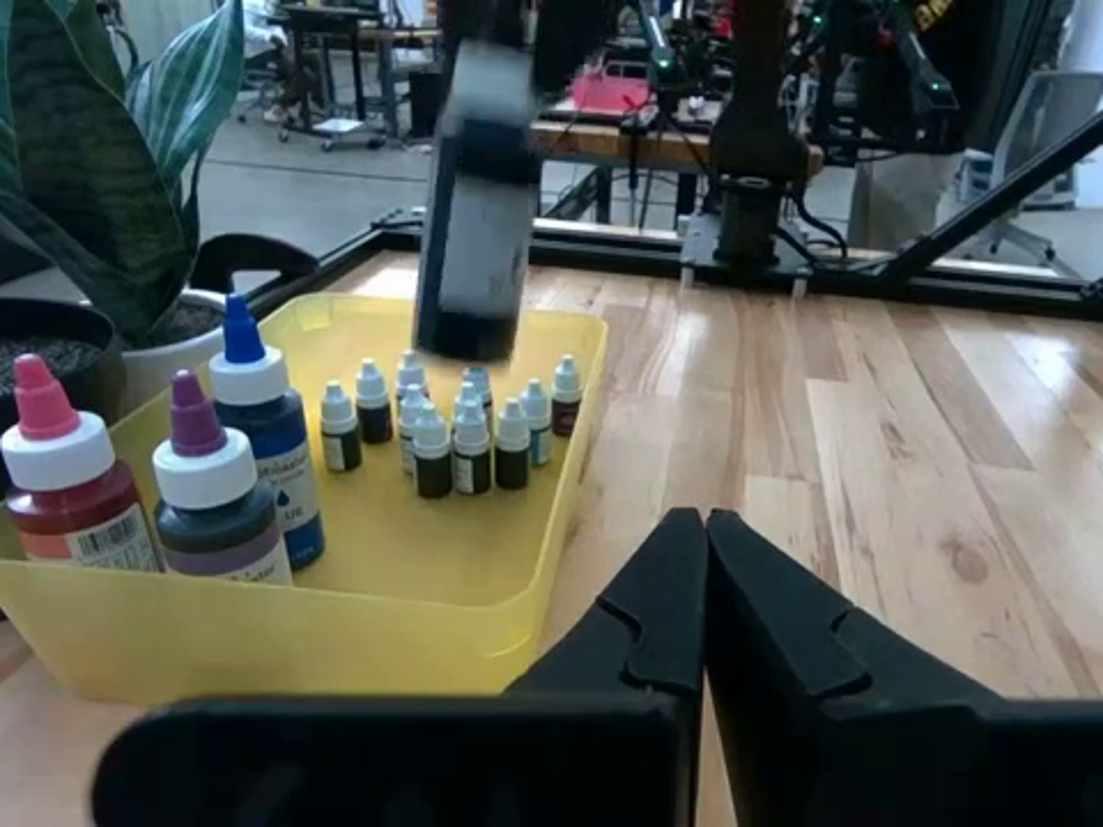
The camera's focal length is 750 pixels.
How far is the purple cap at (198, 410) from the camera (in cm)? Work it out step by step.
True span: about 2.2 cm
Opposite edges: (198, 382), (198, 455)
Apparent span = 455 - 382 = 73 px
Depth = focal length * true span / apparent span = 750 * 2.2 / 73 = 22.6 cm
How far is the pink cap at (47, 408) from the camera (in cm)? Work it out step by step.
True span: about 2.4 cm
Opposite edges: (40, 359), (51, 436)
Apparent span = sqrt((51 - 40)^2 + (436 - 359)^2) = 78 px
Depth = focal length * true span / apparent span = 750 * 2.4 / 78 = 23.1 cm
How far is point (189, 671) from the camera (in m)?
0.242
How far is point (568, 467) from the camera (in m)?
0.316
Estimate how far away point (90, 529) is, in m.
0.237
